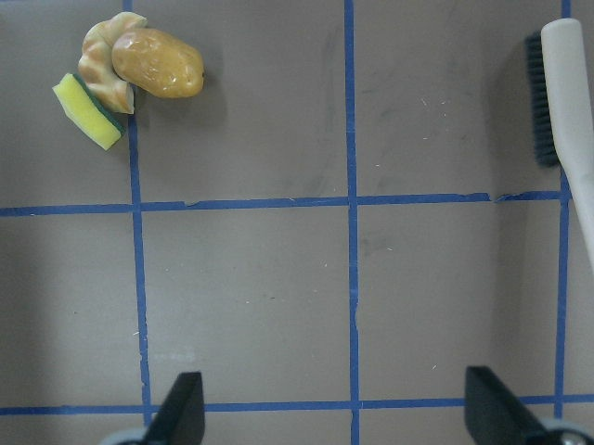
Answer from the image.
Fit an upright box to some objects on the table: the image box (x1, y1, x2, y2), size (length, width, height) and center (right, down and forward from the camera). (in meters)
yellow green sponge: [53, 73, 124, 150], [0.071, 0.034, 0.053], [-0.213, -0.114, 0.454] m
beige toy dumpling: [78, 12, 148, 114], [0.103, 0.060, 0.030], [-0.195, -0.172, 0.461] m

